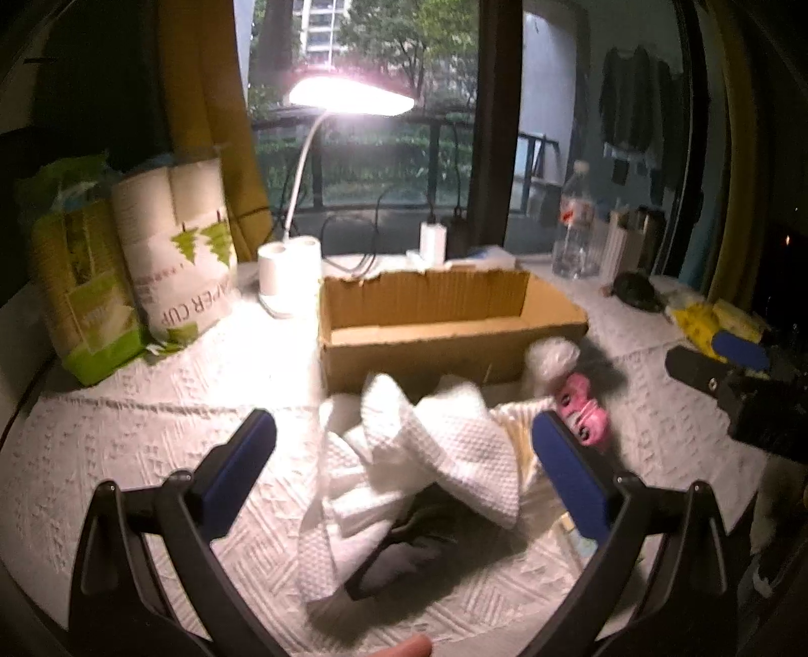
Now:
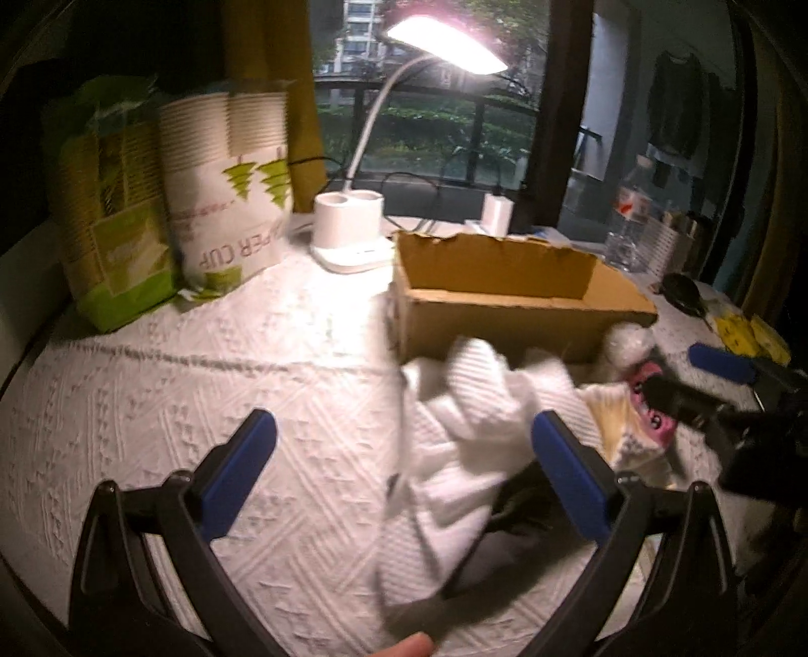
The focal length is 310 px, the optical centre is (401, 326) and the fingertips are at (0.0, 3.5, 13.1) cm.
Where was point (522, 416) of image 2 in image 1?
[402, 443]
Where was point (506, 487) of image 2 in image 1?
[407, 505]
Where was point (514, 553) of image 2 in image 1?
[415, 563]
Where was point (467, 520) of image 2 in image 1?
[367, 532]
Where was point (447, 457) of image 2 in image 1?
[357, 479]
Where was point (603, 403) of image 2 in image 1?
[519, 420]
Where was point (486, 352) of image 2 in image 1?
[388, 385]
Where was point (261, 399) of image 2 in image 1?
[214, 437]
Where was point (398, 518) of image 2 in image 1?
[314, 531]
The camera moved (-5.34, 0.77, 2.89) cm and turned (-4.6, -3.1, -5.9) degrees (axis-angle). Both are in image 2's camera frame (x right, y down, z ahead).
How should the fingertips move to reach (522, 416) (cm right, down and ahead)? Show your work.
Match in image 1: (402, 443)
Lens distortion: too large to triangulate
Estimated depth ≈ 14.2 cm
Right of the camera ≈ 6.0 cm
Down from the camera ≈ 4.5 cm
Offset = (right, down, depth) - fingertips = (6.0, 4.5, 14.2) - (0.0, 3.5, 13.1) = (6.0, 1.0, 1.1) cm
Between the fingers? no
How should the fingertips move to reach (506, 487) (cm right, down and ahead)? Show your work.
Match in image 1: (407, 505)
Lens distortion: too large to triangulate
Estimated depth ≈ 14.3 cm
Right of the camera ≈ 5.6 cm
Down from the camera ≈ 8.6 cm
Offset = (right, down, depth) - fingertips = (5.6, 8.6, 14.3) - (0.0, 3.5, 13.1) = (5.6, 5.1, 1.2) cm
Between the fingers? no
